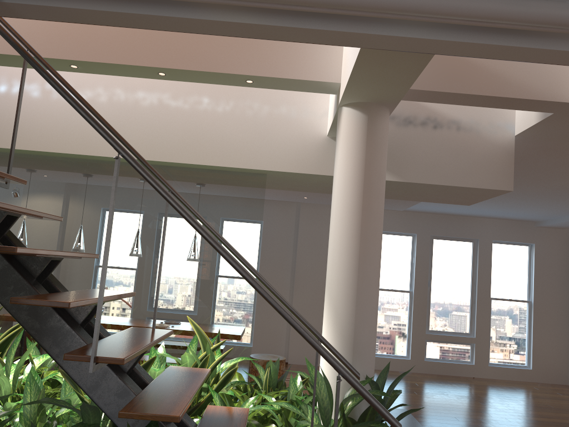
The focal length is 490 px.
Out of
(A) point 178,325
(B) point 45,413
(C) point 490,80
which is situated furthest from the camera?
(A) point 178,325

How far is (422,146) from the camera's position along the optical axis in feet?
12.6

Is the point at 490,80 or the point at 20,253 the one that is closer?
the point at 20,253

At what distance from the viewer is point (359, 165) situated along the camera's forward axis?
9.76 ft

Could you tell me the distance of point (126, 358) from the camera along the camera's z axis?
1626mm

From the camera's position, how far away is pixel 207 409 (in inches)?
89.0

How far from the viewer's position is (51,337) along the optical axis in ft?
6.08

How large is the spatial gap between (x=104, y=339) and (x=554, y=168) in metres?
4.47

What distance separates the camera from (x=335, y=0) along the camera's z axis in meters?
1.40

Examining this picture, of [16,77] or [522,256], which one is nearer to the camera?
[16,77]

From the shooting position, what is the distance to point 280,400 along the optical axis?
2.83m

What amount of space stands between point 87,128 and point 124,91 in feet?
1.34

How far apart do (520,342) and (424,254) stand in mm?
2213

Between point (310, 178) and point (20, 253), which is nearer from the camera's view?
point (20, 253)

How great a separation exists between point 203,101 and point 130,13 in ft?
7.62

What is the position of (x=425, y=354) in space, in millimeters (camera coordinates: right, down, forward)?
(2391, 2400, 8363)

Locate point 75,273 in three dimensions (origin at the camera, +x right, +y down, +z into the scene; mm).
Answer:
(-1620, 464, 3825)

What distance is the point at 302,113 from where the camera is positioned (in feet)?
12.6

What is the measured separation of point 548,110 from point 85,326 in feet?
10.1

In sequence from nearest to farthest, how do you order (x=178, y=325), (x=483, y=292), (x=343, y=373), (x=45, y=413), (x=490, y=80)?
(x=343, y=373), (x=45, y=413), (x=490, y=80), (x=178, y=325), (x=483, y=292)

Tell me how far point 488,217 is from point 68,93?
8.04m

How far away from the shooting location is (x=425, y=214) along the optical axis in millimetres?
8578

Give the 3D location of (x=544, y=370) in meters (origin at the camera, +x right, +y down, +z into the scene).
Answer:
(4.38, 2.65, 8.31)
